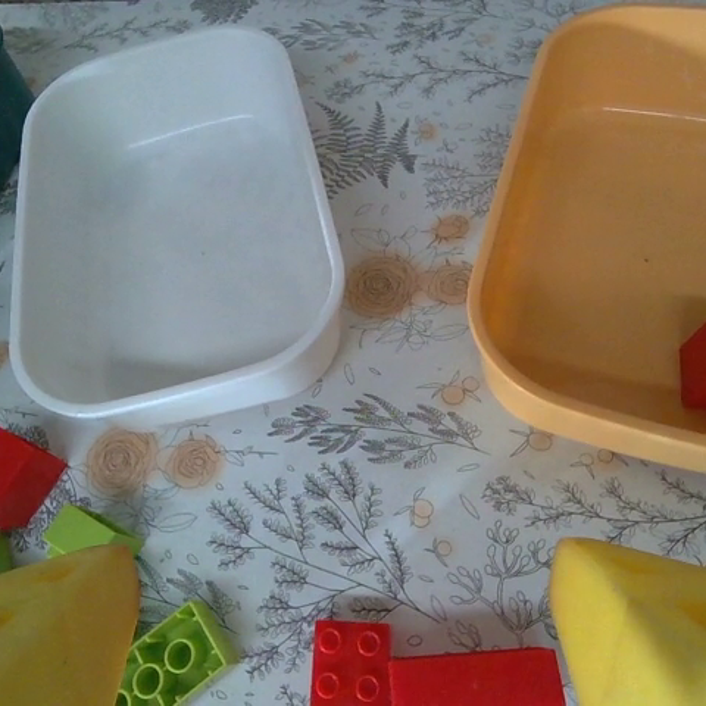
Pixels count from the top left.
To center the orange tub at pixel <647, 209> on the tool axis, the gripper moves 17.8 cm right and 0.8 cm up.
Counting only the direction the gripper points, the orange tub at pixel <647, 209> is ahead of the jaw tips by 25.7 cm.
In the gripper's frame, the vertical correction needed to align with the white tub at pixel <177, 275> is 3.5 cm down.
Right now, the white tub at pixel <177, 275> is 28.9 cm from the gripper tips.
